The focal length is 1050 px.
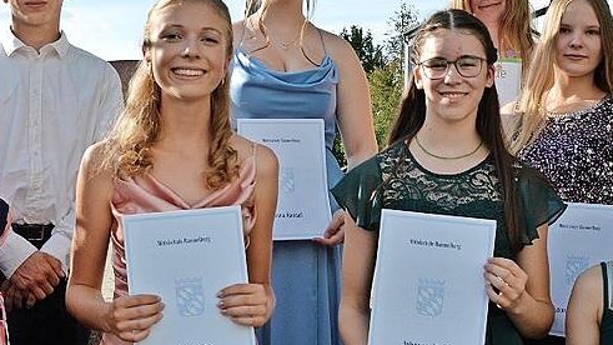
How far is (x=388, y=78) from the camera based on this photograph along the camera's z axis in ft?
123

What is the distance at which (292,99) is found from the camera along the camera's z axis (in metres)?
4.09

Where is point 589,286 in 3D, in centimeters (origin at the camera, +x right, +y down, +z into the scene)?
(83, 34, 308)

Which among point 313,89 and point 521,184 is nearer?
point 521,184

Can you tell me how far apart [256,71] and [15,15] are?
3.24ft

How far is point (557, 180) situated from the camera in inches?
145

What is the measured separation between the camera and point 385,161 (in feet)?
10.4

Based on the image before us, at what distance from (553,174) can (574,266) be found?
0.36 metres

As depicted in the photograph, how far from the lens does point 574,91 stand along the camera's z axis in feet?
12.8

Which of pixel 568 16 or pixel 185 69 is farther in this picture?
pixel 568 16

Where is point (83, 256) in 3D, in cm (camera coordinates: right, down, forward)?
(-68, 26, 321)

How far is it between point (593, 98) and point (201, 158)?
1.52 metres

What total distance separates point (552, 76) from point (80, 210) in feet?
6.02

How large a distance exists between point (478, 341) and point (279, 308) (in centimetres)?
134

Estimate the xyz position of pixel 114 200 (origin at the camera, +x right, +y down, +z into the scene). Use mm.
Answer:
(-576, 84, 3170)

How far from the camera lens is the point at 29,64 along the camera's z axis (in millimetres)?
4225

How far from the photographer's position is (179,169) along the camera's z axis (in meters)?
3.24

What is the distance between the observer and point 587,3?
386cm

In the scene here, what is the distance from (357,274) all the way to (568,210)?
34.5 inches

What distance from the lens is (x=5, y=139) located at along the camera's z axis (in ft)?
13.7

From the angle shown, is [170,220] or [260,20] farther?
[260,20]
